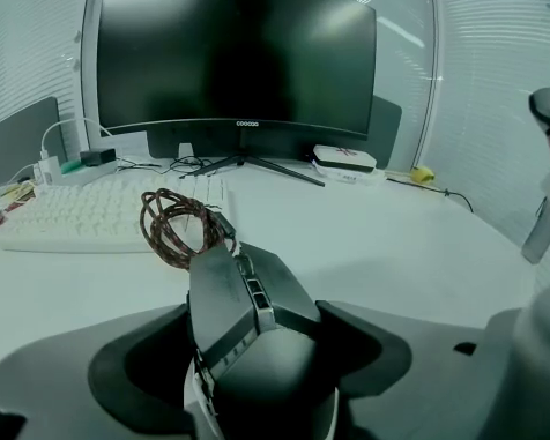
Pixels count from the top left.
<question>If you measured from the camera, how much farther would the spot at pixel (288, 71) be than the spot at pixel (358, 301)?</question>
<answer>14.8 cm</answer>
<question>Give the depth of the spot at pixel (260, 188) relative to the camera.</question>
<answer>31.8 cm</answer>
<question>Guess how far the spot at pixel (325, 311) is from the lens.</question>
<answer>9.5 cm</answer>
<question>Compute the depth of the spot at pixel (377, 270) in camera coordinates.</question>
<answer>17.6 cm</answer>
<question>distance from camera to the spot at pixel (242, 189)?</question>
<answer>30.2 cm</answer>
